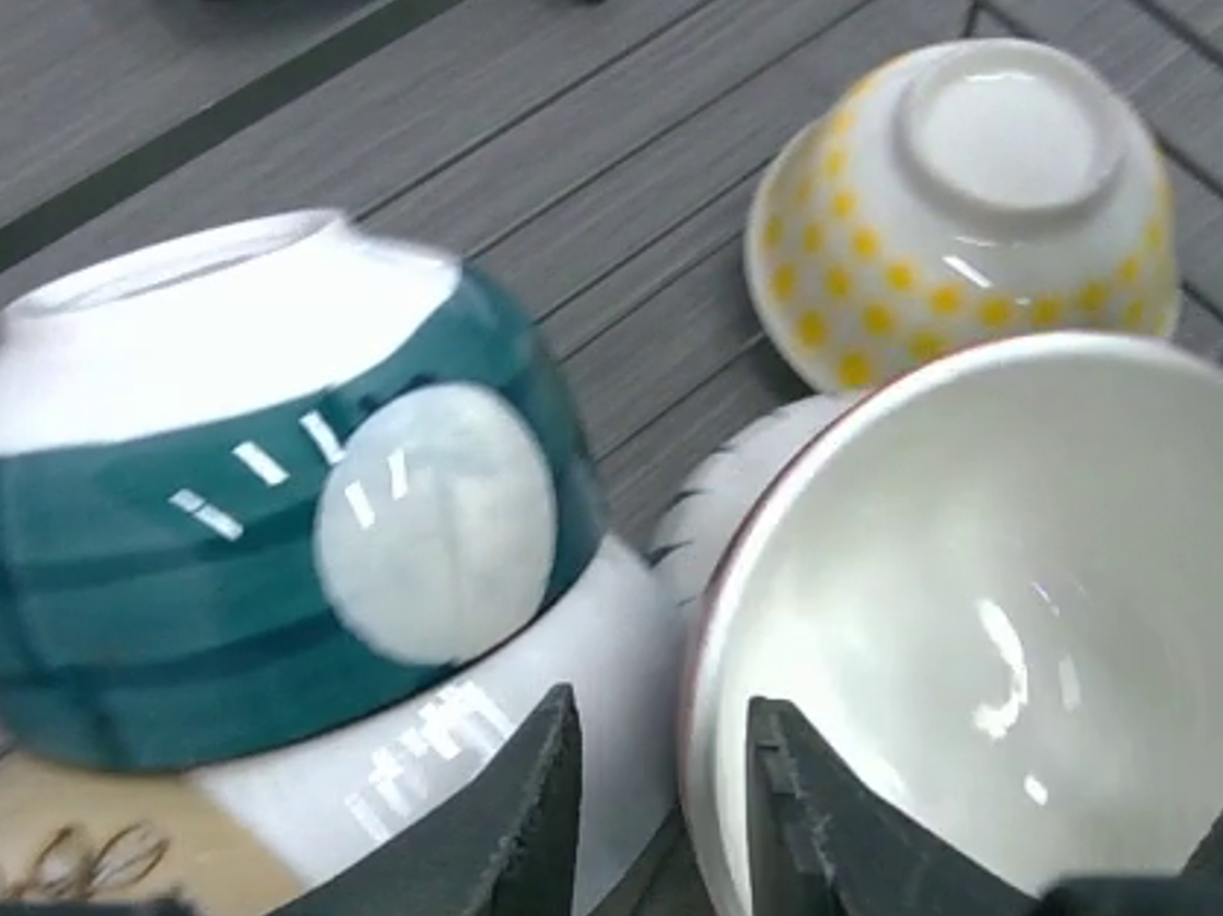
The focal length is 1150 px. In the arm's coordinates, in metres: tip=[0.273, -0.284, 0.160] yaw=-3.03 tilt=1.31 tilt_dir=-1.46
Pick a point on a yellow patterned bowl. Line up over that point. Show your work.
Yellow patterned bowl: pixel (978, 197)
Spot straight below the gripper: (676, 805)
Offset right in the image ≈ 0.072 m
Offset up in the image ≈ 0.153 m
Image right, in the arm's axes = (cos(yaw), sin(yaw)) = (cos(-3.03), sin(-3.03)) = (-0.994, -0.111)
Image up, in the arm's axes = (-sin(yaw), cos(yaw)) = (0.111, -0.994)
Move = offset right × image right + offset up × image up = 0.072 × (-0.994, -0.111) + 0.153 × (0.111, -0.994) = (-0.055, -0.160) m
Goal = tip + move = (0.273, -0.284) + (-0.055, -0.160) = (0.218, -0.444) m
Length of the move = √((-0.055)² + (-0.160)²) = 0.169 m
Lined up before moving (within 0.02 m)? 0.169 ≥ 0.02, so no
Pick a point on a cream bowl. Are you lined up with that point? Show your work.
Cream bowl: pixel (1051, 583)
Spot straight below the gripper: (676, 805)
Offset right in the image ≈ 0.068 m
Offset up in the image ≈ 0.040 m
Image right, in the arm's axes = (cos(yaw), sin(yaw)) = (cos(-3.03), sin(-3.03)) = (-0.994, -0.111)
Image up, in the arm's axes = (-sin(yaw), cos(yaw)) = (0.111, -0.994)
Move = offset right × image right + offset up × image up = 0.068 × (-0.994, -0.111) + 0.040 × (0.111, -0.994) = (-0.063, -0.047) m
Goal = tip + move = (0.273, -0.284) + (-0.063, -0.047) = (0.210, -0.331) m
Length of the move = √((-0.063)² + (-0.047)²) = 0.079 m
Lined up (within 0.02 m)? 0.079 ≥ 0.02, so no
